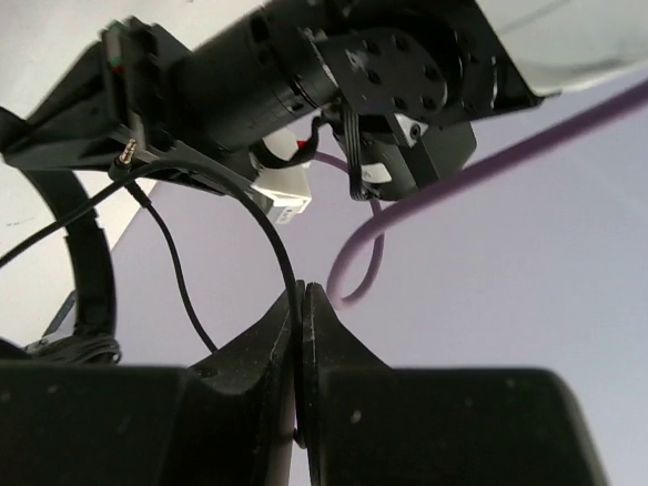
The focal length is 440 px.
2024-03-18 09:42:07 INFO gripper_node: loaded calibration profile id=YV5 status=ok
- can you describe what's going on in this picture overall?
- a black robot arm with a gripper reaches in from the top of the frame, against a plain pale background. a black cable with an audio-style plug hangs around it, and a thicker purple cable loops nearby. the dark jaws of the camera's own gripper show at the bottom.
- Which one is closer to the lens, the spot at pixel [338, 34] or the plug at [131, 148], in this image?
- the spot at pixel [338, 34]
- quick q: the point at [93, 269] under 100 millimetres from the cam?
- no
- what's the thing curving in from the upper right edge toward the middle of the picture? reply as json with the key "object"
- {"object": "cable"}
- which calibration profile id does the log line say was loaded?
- the log says the calibration profile id is YV5.
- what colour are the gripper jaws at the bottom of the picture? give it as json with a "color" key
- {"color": "black"}
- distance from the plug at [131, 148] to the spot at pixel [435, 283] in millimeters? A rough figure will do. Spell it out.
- five hundred twenty-four millimetres
